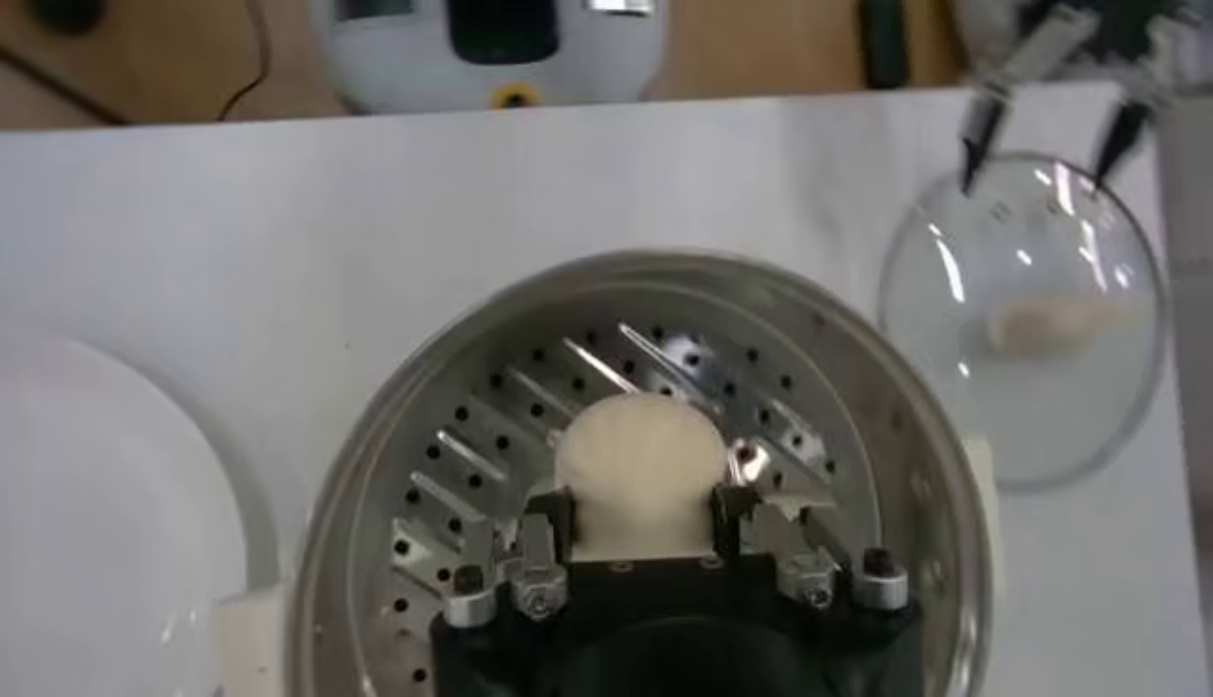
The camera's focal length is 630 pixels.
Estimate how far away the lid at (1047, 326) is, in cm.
56.4
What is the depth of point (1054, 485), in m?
0.535
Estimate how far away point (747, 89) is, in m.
1.288
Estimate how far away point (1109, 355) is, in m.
0.542
